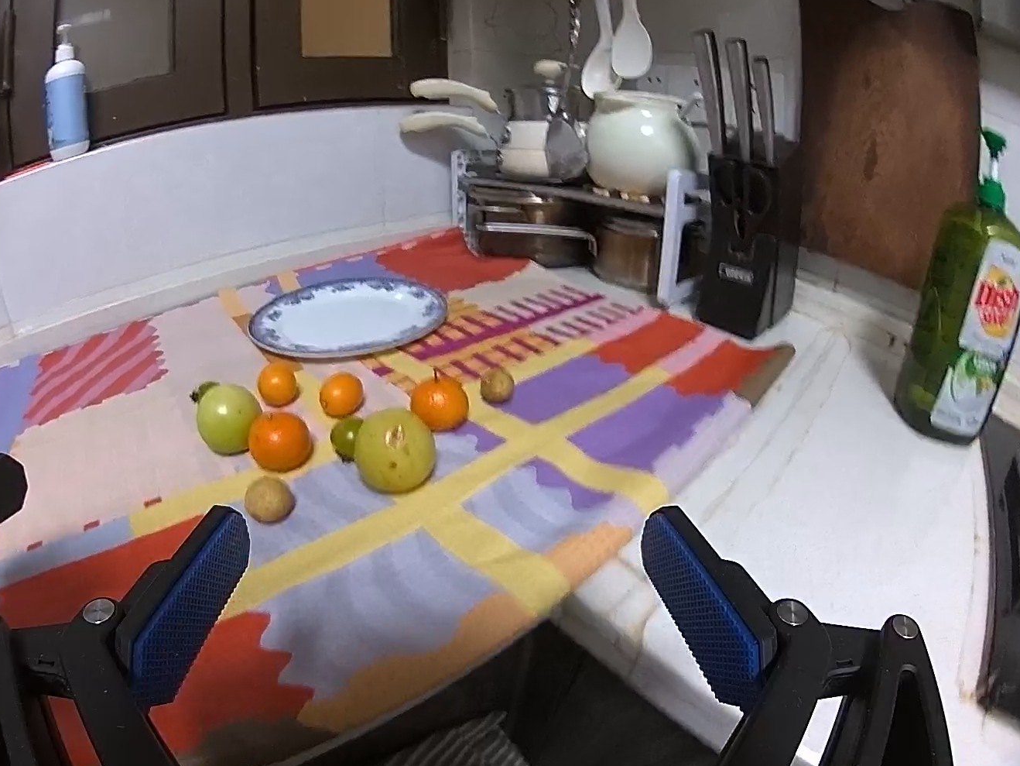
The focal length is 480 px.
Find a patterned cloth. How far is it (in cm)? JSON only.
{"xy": [367, 601], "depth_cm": 20.2}
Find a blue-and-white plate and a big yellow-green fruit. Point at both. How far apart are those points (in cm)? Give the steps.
Blue-and-white plate: pixel (346, 318), depth: about 52.6 cm
Big yellow-green fruit: pixel (393, 455), depth: about 25.8 cm
Offset in the image plane: about 13.2 cm
Depth offset = 52.6 - 25.8 = 26.8 cm
Distance = sqrt(offset in the image plane^2 + depth offset^2) = sqrt(13.2^2 + 26.8^2) = 29.9 cm
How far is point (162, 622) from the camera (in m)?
0.07
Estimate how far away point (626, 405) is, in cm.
34.8
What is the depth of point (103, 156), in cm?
44.5
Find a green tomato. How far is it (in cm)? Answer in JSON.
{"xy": [226, 409], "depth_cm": 30.1}
